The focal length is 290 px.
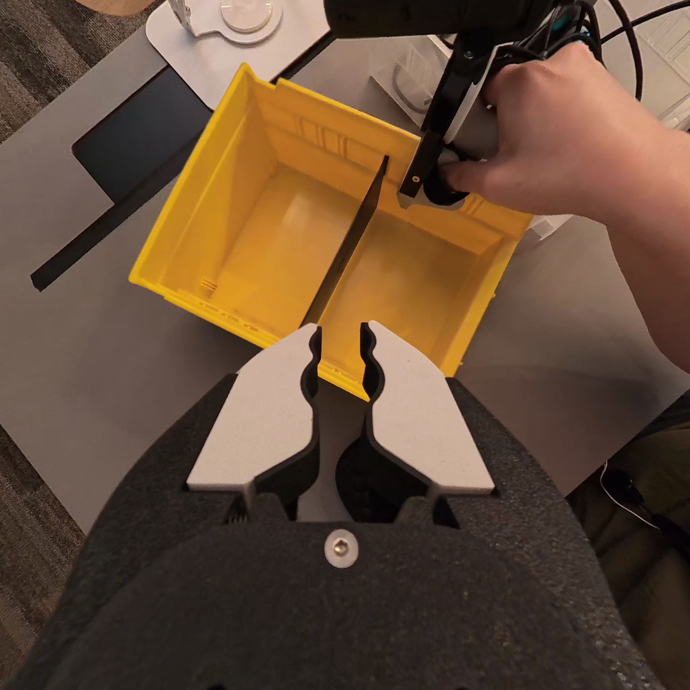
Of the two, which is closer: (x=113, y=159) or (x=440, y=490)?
(x=440, y=490)

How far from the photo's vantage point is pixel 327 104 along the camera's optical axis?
25.0cm

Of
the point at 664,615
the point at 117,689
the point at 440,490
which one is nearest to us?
the point at 117,689

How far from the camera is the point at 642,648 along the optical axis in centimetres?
26.6

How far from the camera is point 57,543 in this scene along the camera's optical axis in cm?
107.0

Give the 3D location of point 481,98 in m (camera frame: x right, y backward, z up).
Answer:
(0.093, -0.198, 0.169)

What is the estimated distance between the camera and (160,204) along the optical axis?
351mm

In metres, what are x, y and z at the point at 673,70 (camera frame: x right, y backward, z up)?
(0.331, -0.292, 0.276)

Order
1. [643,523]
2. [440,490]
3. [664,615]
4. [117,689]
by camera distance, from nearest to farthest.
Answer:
[117,689] < [440,490] < [664,615] < [643,523]

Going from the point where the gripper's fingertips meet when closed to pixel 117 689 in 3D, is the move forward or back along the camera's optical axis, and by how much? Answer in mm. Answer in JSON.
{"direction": "back", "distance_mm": 108}

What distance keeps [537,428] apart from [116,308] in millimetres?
508

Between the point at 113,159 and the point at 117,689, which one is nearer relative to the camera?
the point at 117,689

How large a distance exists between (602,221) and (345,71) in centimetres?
34.6

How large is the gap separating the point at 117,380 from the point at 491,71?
452 millimetres

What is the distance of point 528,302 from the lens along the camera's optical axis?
1.088 ft

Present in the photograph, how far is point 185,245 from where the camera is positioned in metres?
0.28

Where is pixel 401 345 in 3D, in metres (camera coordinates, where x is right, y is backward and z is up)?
(0.022, -0.110, 0.000)

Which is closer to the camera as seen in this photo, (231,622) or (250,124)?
(231,622)

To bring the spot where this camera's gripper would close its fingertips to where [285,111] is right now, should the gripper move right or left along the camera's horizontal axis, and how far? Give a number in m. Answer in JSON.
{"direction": "left", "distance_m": 0.055}

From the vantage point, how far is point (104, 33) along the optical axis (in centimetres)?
115.2

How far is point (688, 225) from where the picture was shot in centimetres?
16.2

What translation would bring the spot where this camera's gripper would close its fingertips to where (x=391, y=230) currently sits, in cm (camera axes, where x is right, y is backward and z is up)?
(5.5, -19.4, 12.6)

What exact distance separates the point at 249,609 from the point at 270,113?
0.37 metres

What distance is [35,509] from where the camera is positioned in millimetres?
1081

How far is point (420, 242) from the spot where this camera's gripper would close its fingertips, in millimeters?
239

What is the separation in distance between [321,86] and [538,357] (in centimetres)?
41.3

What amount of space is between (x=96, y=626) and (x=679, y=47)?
540 millimetres
